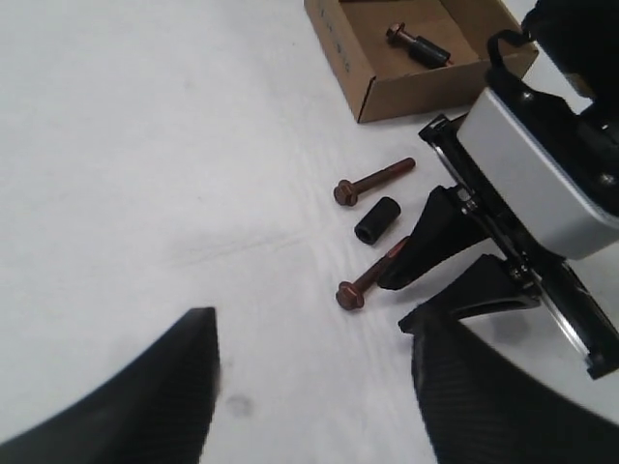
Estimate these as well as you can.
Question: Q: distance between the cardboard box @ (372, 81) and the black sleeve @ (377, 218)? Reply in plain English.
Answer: The black sleeve @ (377, 218) lies at a distance from the cardboard box @ (372, 81) of about 10.5 centimetres.

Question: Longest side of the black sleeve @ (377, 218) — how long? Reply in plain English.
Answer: The estimate for the length of the black sleeve @ (377, 218) is 3.9 centimetres.

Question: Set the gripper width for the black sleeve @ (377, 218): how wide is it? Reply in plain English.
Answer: In reality, the black sleeve @ (377, 218) is 1.7 centimetres wide.

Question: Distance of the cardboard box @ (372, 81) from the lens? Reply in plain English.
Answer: The estimated depth of the cardboard box @ (372, 81) from the camera is 35.5 centimetres.

